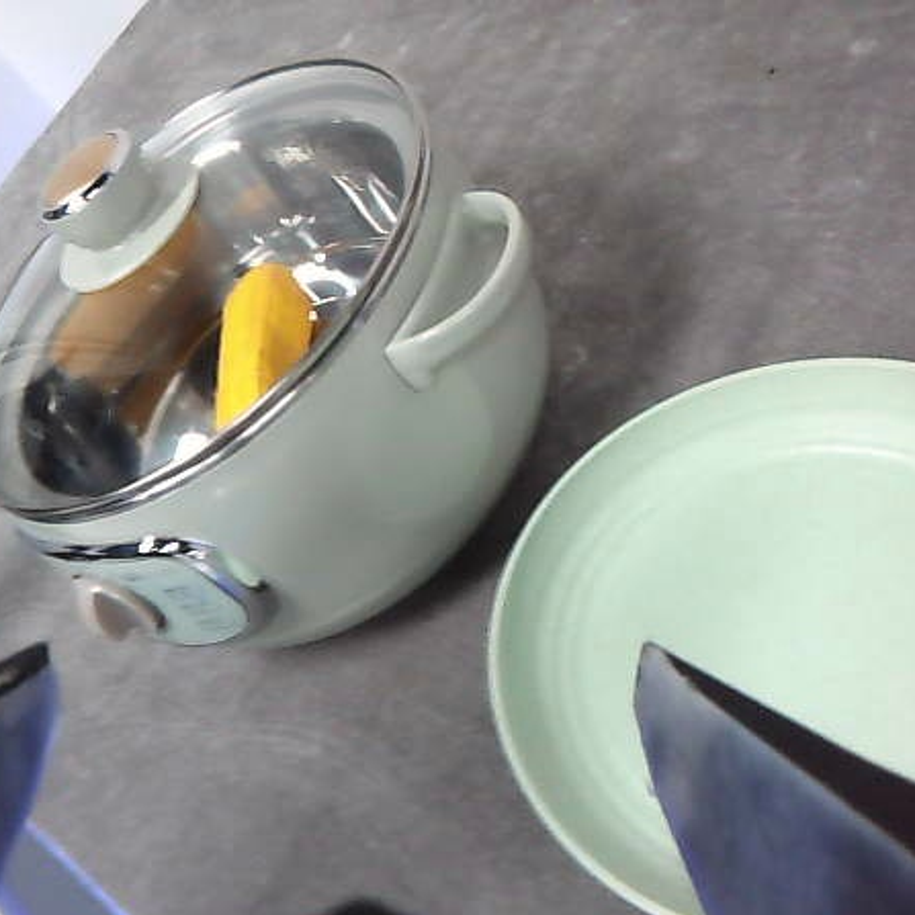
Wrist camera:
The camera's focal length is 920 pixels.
To reach the pot at (394, 471), the hand has to go right.
